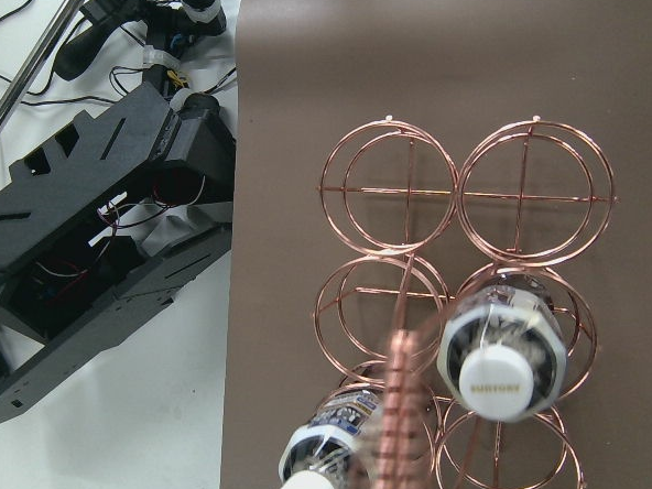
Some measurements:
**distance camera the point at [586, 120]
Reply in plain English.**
Maybe 40.4 centimeters.

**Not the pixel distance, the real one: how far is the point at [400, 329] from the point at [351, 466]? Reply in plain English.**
Around 16.8 centimeters.

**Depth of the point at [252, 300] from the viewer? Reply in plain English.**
The point at [252, 300] sits about 48.0 centimeters away.

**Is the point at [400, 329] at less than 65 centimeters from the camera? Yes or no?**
yes

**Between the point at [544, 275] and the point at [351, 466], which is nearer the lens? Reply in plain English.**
The point at [351, 466] is nearer the lens.

